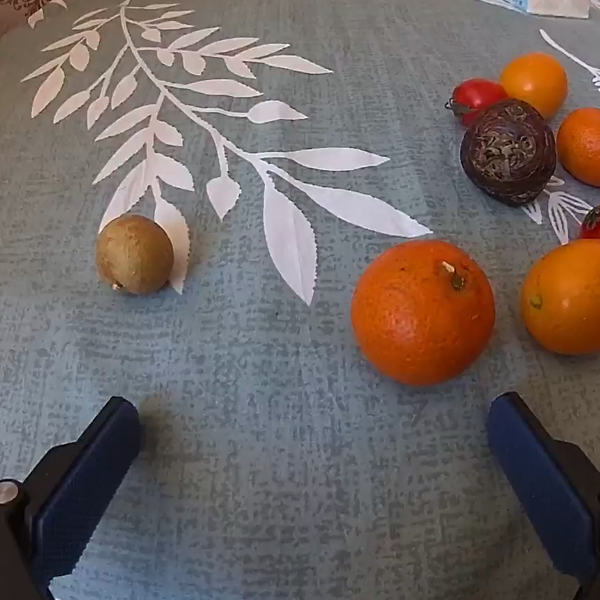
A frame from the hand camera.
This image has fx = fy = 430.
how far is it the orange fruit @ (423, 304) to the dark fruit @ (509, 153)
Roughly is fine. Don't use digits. Eight centimetres.
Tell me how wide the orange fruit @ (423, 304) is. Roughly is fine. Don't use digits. Four centimetres.
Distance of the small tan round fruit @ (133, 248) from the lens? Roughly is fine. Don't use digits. Twelve centimetres.
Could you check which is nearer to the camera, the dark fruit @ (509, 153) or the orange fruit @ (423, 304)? The orange fruit.
